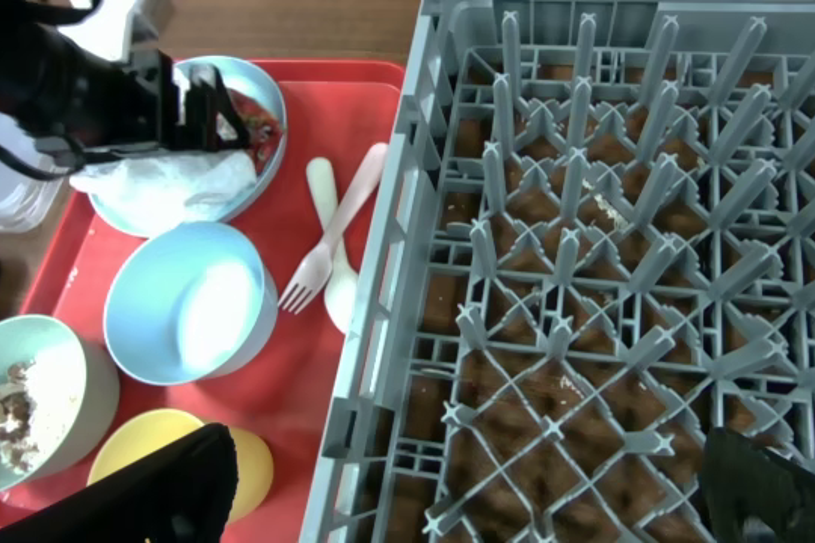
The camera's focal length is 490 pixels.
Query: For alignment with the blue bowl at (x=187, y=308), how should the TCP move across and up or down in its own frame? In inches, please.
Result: 8.6 to the left / 4.5 down
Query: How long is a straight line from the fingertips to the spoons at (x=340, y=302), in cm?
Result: 28.5
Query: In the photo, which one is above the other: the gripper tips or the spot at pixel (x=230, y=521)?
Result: the gripper tips
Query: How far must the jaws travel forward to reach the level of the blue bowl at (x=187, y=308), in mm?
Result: 259
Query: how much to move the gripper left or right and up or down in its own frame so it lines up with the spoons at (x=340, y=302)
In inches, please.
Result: 3.8 to the left / 4.0 down
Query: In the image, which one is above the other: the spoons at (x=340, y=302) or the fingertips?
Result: the spoons at (x=340, y=302)
